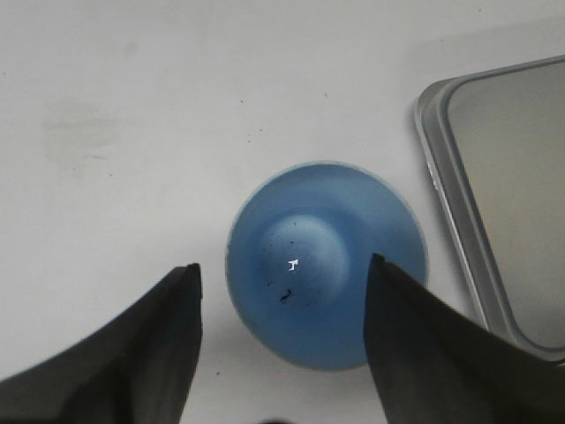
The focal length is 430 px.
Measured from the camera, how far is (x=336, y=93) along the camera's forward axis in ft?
0.856

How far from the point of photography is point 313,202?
218 millimetres

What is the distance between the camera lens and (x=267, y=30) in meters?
0.266

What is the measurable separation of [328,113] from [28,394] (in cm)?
22.0

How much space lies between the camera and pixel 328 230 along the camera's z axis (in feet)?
0.781

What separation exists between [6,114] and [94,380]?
0.752ft

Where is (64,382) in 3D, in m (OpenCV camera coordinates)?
(-0.032, 0.028, 0.064)

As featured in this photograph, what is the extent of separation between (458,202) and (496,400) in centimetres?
17.5

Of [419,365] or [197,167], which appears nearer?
[419,365]

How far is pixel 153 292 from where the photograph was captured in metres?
0.101

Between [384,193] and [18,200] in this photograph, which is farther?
[18,200]

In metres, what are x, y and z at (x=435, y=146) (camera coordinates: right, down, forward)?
(0.081, -0.025, 0.232)

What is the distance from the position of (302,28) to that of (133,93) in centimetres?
10.9

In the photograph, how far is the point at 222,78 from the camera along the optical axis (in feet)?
0.844

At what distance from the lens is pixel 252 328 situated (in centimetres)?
16.2

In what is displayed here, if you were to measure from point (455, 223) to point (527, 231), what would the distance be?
0.033 m

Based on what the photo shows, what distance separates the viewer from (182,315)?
105 mm

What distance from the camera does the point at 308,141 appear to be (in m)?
0.254

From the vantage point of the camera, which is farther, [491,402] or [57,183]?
[57,183]

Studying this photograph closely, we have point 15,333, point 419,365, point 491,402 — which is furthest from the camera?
point 15,333

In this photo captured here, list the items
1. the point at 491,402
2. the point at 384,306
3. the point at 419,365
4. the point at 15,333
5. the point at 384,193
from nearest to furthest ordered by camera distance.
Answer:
the point at 491,402 < the point at 419,365 < the point at 384,306 < the point at 384,193 < the point at 15,333

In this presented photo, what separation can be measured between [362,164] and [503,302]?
101 millimetres

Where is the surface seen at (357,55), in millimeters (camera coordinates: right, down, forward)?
(45, -84, 267)
